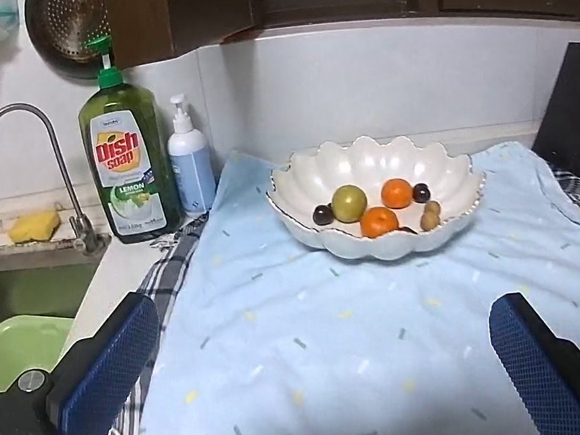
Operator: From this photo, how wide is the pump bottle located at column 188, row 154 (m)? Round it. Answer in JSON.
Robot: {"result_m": 0.06}
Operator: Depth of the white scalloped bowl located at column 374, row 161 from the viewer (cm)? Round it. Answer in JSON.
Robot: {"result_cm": 64}
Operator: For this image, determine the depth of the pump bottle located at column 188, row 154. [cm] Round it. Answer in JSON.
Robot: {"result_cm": 55}
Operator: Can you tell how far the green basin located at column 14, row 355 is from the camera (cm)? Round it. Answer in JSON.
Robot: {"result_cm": 53}
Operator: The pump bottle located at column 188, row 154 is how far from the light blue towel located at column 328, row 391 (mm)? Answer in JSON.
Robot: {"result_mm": 379}
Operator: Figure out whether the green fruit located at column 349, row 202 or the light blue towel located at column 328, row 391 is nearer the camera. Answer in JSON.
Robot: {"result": "light blue towel"}
